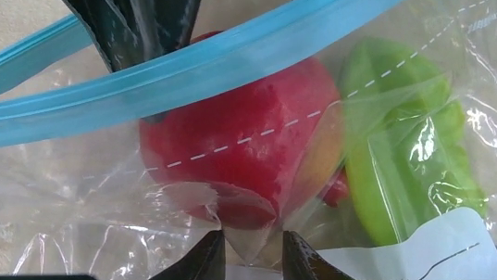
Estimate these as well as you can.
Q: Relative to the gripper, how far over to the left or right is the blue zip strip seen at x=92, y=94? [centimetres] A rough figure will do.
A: Left: 3cm.
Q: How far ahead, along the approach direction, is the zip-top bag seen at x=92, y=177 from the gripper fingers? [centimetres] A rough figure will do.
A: 4cm.
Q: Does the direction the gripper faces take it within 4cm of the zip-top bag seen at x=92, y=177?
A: No.
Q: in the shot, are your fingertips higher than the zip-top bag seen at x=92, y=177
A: No.
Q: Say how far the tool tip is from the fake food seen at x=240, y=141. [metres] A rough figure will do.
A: 0.05m.
